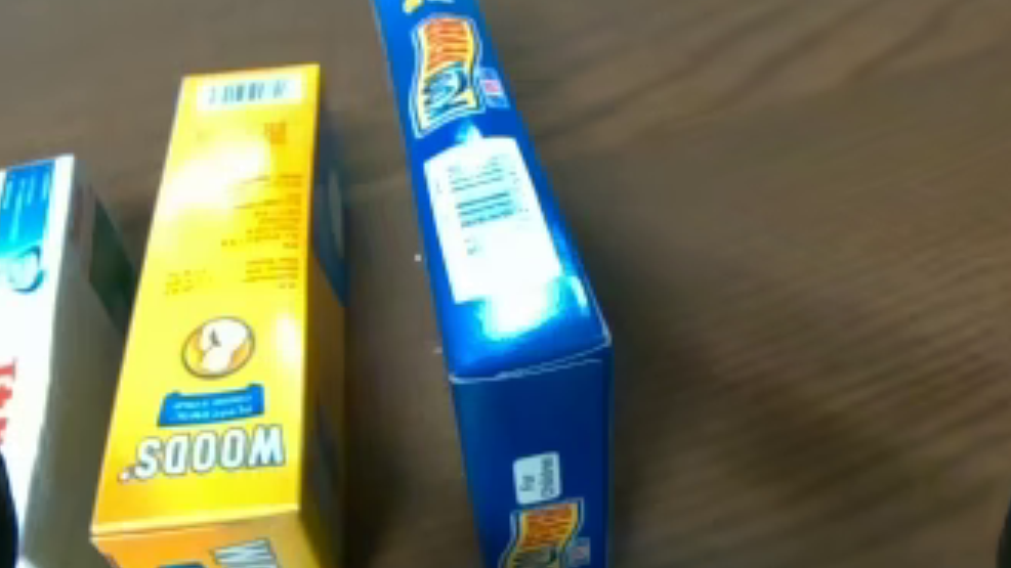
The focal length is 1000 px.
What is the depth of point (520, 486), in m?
0.176
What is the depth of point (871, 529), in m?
0.228
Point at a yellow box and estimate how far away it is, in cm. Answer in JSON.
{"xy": [225, 462], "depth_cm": 19.8}
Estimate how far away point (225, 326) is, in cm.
22.1
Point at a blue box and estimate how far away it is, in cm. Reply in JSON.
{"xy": [527, 339], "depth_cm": 15.6}
